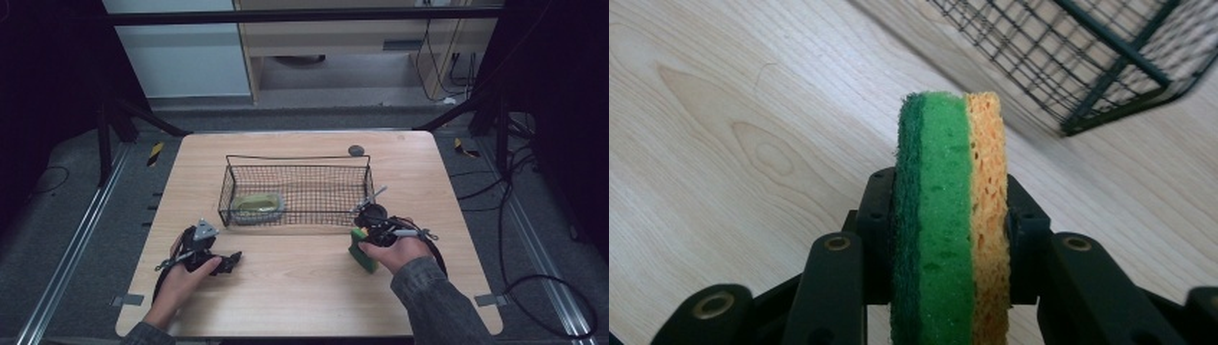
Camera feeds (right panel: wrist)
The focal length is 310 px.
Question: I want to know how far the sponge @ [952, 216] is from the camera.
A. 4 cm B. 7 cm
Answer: B

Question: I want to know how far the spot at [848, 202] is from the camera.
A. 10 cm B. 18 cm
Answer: B

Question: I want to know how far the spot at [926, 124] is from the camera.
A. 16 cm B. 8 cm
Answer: B

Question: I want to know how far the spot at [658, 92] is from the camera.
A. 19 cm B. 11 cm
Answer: A

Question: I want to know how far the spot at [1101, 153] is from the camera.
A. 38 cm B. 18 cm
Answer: B

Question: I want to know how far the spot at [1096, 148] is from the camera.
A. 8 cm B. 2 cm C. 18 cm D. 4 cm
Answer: C

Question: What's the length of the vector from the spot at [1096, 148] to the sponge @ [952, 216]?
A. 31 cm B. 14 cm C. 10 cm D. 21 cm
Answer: B

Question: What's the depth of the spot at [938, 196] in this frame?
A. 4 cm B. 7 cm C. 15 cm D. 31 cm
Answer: B

